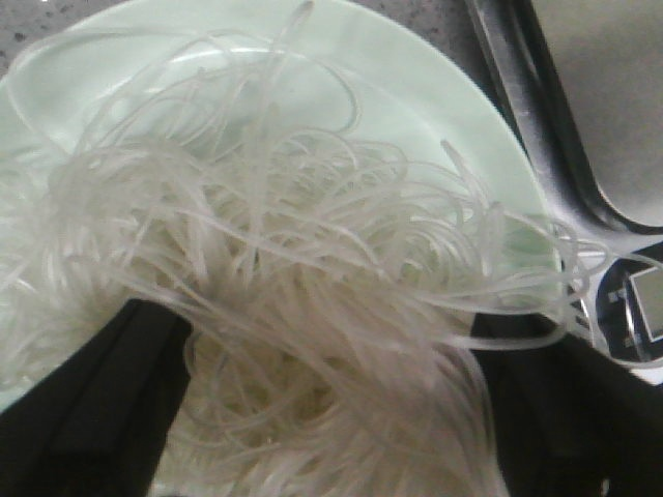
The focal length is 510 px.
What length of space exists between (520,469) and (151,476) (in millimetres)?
63

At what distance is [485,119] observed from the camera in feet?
0.510

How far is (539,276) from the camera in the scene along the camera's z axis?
126 mm

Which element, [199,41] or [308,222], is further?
[199,41]

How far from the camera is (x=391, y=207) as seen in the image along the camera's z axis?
0.133m

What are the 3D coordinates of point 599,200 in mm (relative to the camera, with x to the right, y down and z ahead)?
(75, -7, 144)

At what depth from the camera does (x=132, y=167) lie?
0.434ft

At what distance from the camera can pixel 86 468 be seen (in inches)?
2.77

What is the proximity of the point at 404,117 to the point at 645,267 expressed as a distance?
86 millimetres

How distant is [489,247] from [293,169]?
0.187 feet

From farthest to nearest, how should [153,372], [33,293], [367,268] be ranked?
[33,293]
[367,268]
[153,372]

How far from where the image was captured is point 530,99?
0.512 feet

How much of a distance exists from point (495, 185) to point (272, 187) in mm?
70

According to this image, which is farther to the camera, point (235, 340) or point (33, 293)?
point (33, 293)

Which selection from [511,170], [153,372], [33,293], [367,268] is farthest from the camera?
[511,170]

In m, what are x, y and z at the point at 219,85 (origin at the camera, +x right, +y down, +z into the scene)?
(-0.036, -0.044, 0.161)

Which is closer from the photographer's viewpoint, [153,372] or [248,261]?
[153,372]

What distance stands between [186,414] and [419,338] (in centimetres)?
5.0

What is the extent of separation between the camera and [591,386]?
8.0 cm

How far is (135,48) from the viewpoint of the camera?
6.04 inches

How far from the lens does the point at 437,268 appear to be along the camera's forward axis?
0.127 metres

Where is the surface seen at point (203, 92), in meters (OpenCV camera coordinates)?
(-0.040, -0.041, 0.159)

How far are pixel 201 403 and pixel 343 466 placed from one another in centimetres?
3.1
